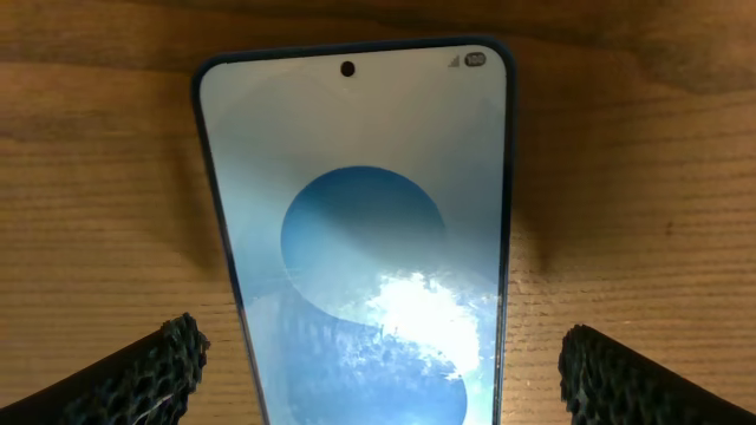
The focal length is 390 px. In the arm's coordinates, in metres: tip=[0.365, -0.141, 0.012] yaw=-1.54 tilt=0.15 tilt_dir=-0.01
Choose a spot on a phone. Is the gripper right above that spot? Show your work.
Phone: pixel (378, 377)
Where the gripper would land: (377, 318)
Error right in the picture ≈ 0.001 m
Error up in the picture ≈ -0.020 m
Picture right, in the arm's axes = (cos(yaw), sin(yaw)) = (cos(-1.54), sin(-1.54)) = (0.031, -1.000)
Picture up, in the arm's axes = (-sin(yaw), cos(yaw)) = (1.000, 0.031)
Move = error right × picture right + error up × picture up = 0.001 × (0.031, -1.000) + (-0.020) × (1.000, 0.031) = (-0.020, -0.002) m
Goal = tip + move = (0.365, -0.141) + (-0.020, -0.002) = (0.345, -0.143) m
Length of the move = √((-0.020)² + (-0.002)²) = 0.02010 m
Lined up (within 0.02 m)? 0.02010 ≥ 0.02, so no
